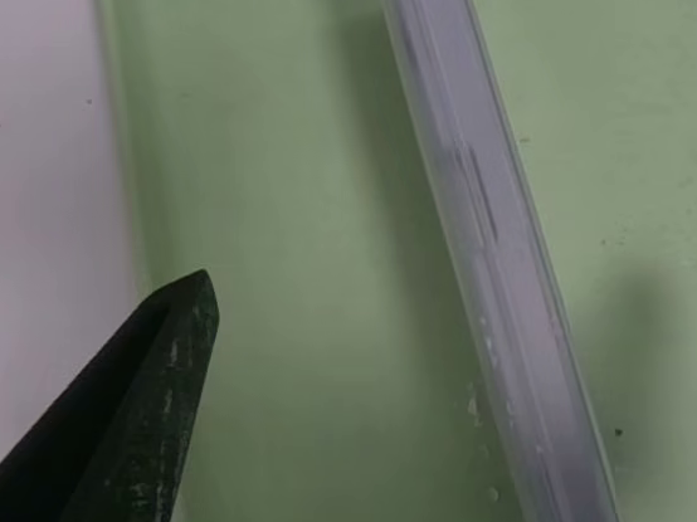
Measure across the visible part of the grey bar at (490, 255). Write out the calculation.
True size ≈ 1.5 cm
Opposite edges: (455, 266), (542, 241)
Size in the image = √((542 − 455)² + (266 − 241)²) = 91 px
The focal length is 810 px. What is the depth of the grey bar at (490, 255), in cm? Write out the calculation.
Distance = focal length × true size / size in the image = 810 × 1.5 / 91 = 13.4 cm
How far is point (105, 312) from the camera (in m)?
0.173
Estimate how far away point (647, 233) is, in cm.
16.9
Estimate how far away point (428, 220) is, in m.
0.171
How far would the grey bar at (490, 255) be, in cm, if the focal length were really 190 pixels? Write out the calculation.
Distance = focal length × true size / size in the image = 190 × 1.5 / 91 = 3.1 cm
